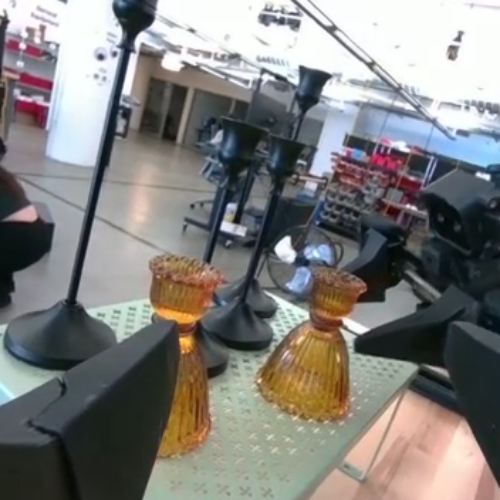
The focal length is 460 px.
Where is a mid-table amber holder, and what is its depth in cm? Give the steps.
Pixel: (303, 375)
Edges: (299, 416), (320, 268)
Size in the image = sqrt((320 - 299)^2 + (416 - 268)^2) = 149 px
Actual size ≈ 9.7 cm
Depth = focal length * actual size / size in the image = 460 * 9.7 / 149 = 29.9 cm
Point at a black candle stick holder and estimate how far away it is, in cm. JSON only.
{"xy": [313, 77], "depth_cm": 40.5}
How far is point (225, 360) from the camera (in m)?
0.327
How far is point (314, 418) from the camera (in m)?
0.296
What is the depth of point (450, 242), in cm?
33.0
